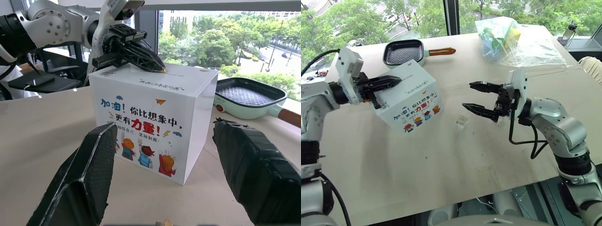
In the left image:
Input: How far off is the box at (150,117) from whoever took this picture? In inches, please. Return JSON.
Output: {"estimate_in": 10.2}
Input: What's the camera's distance to the spot at (185,69)? In inches, please. Return JSON.
Output: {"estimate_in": 12.1}
Input: Tell me whether the spot at (34,44) is closer to the camera than the spot at (163,143). Return JSON.
Output: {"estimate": false}
Input: Along the viewing direction, how far away is the spot at (250,86)? In inches, please. Return JSON.
Output: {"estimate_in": 21.7}
Input: Estimate depth: the spot at (130,138). In inches, please. Return JSON.
Output: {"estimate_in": 11.7}
Input: does the spot at (212,80) exceed 6 inches in distance from the camera
Return JSON.
Output: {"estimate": true}
Input: Estimate the distance from the camera to the spot at (243,125). In inches, please. Return JSON.
Output: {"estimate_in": 3.3}
